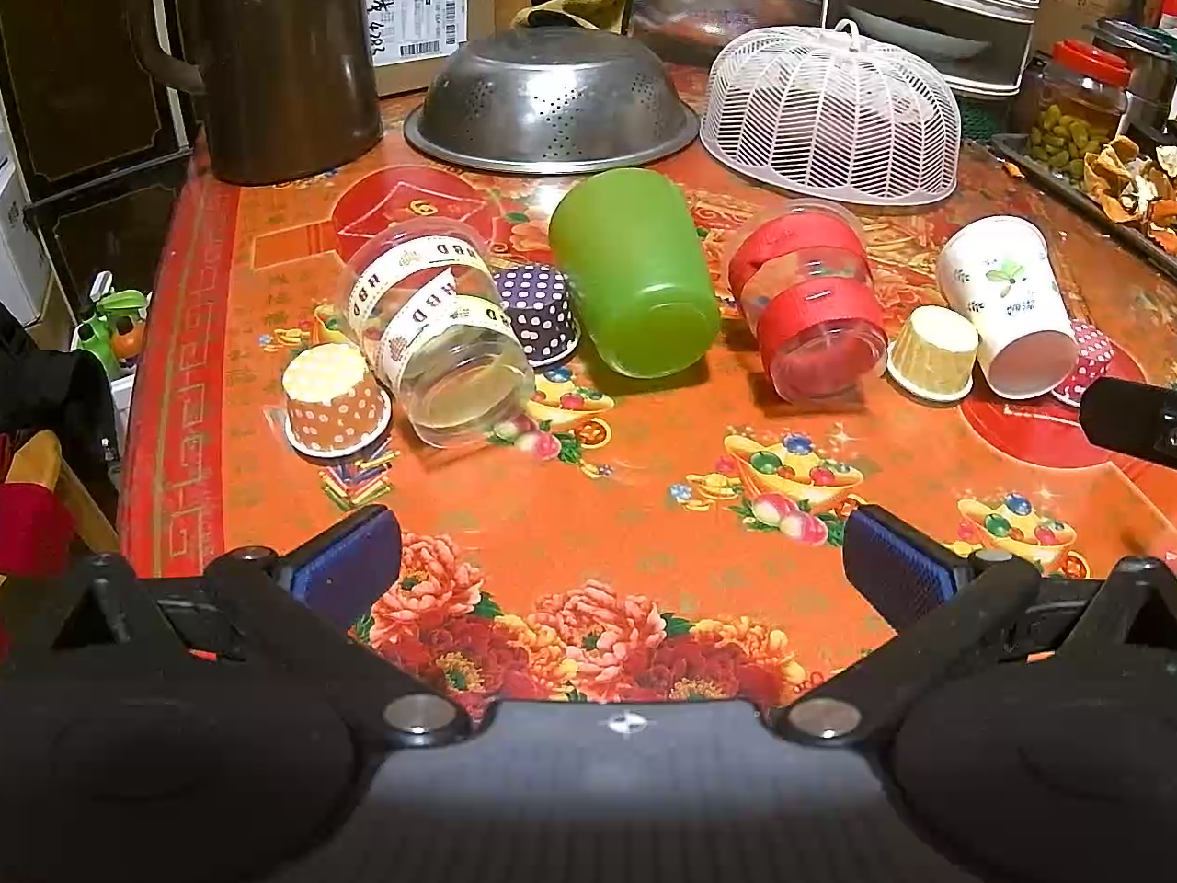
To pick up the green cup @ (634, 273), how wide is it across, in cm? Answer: Around 6.1 cm.
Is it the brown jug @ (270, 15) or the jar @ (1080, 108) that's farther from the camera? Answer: The jar.
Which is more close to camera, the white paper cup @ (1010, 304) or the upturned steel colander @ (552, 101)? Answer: The white paper cup.
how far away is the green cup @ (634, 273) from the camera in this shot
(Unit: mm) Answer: Around 289 mm.
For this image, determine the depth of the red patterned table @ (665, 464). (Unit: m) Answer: Around 0.282 m.
